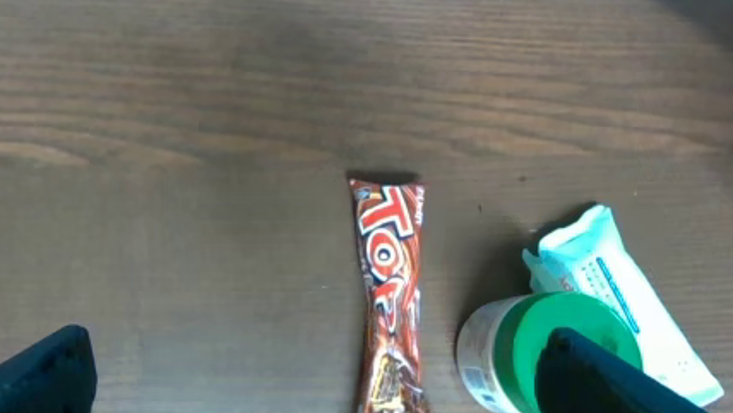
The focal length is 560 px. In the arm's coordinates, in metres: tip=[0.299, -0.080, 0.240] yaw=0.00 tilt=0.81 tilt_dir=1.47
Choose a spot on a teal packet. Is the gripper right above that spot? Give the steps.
Teal packet: pixel (579, 263)
Going straight down, the gripper lands at: (262, 360)
Error right in the image ≈ 0.188 m
Error up in the image ≈ 0.057 m
Image right, in the arm's axes = (cos(yaw), sin(yaw)) = (cos(0.00), sin(0.00)) = (1.000, 0.000)
Image up, in the arm's axes = (-sin(yaw), cos(yaw)) = (0.000, 1.000)
Move = error right × image right + error up × image up = 0.188 × (1.000, 0.000) + 0.057 × (0.000, 1.000) = (0.188, 0.057) m
Target = tip + move = (0.299, -0.080) + (0.188, 0.057) = (0.487, -0.023) m
Distance to move = √(0.188² + 0.057²) = 0.196 m
Lined up (within 0.02 m)? 0.196 ≥ 0.02, so no
